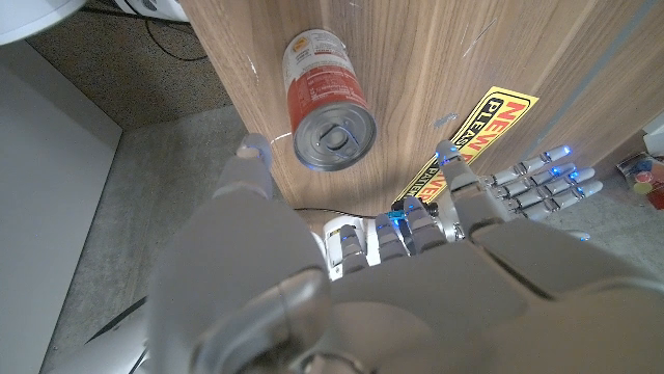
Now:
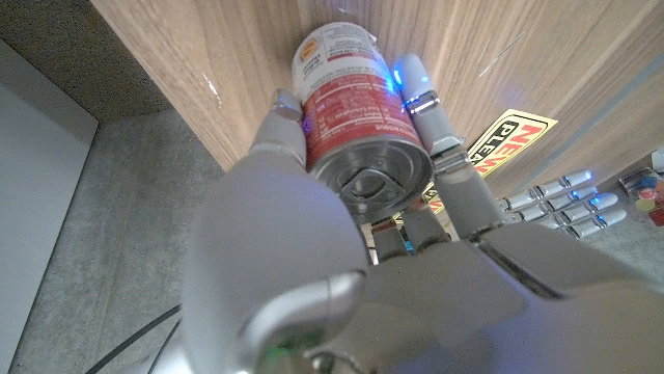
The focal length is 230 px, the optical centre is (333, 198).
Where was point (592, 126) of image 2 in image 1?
[573, 103]
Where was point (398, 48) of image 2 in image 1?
[396, 33]
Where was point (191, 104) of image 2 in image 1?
[236, 82]
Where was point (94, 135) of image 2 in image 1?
[119, 141]
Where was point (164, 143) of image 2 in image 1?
[182, 147]
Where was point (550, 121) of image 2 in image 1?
[531, 98]
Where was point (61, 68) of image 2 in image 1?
[92, 80]
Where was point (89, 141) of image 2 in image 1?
[115, 147]
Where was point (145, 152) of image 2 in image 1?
[165, 155]
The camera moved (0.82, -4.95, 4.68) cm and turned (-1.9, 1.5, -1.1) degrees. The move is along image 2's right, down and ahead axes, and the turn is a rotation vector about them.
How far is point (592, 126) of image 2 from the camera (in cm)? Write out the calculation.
In image 1: (573, 103)
Lens distortion: small, but non-square pixels can throw off triangulation
Depth by eye ≈ 32.4 cm
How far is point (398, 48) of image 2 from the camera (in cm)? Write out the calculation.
In image 1: (396, 33)
Lens distortion: small, but non-square pixels can throw off triangulation
Depth by eye ≈ 17.4 cm
